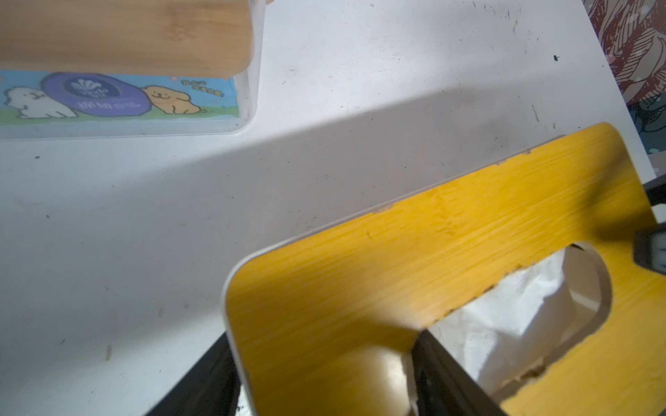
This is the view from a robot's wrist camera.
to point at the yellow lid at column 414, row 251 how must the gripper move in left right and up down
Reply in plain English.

3 cm right and 3 cm up in the gripper's frame.

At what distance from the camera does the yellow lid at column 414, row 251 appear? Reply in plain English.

Its depth is about 9 cm.

